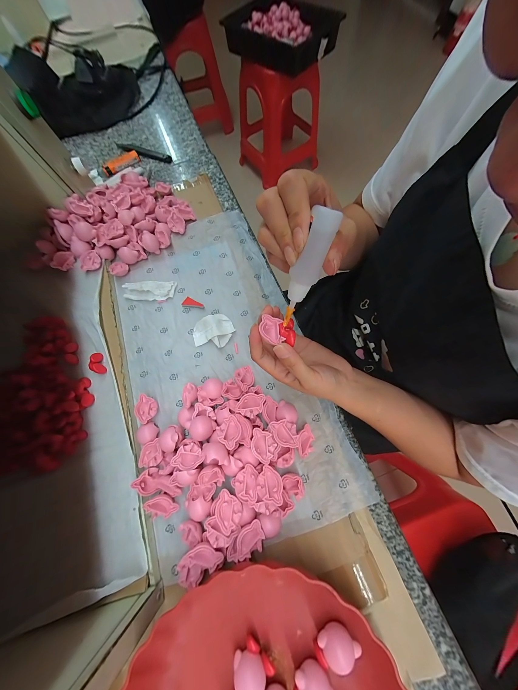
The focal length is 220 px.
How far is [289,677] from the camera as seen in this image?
0.702 ft

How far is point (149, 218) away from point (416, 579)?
61.5 cm

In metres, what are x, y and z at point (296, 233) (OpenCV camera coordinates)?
(0.025, -0.073, 0.143)

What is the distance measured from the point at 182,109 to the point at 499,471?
2.962 ft

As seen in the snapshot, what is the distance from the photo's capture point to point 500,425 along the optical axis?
0.608 ft

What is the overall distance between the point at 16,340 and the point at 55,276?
0.374ft

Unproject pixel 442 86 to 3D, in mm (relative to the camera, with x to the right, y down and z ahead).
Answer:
(151, -214, 180)

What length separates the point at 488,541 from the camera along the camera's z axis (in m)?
0.38

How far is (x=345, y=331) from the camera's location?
0.34 metres

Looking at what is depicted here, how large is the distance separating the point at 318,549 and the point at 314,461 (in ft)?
0.29

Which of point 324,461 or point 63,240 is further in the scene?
point 63,240

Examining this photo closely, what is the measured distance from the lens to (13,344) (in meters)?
0.32

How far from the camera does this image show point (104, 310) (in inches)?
13.31

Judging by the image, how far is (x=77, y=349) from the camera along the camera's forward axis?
320 millimetres

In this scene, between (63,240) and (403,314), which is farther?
(63,240)

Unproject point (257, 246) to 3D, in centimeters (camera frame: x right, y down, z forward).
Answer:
(-0.2, -17.3, 38.3)

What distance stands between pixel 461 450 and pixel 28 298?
63.5 centimetres

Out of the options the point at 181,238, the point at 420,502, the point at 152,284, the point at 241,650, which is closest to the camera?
the point at 241,650

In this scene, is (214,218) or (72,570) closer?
(72,570)

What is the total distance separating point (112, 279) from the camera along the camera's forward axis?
14.19 inches

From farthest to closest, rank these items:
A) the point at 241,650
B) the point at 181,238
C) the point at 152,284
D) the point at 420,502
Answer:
the point at 420,502, the point at 181,238, the point at 152,284, the point at 241,650

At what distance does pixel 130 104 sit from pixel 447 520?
122.3cm

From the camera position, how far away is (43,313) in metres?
0.33
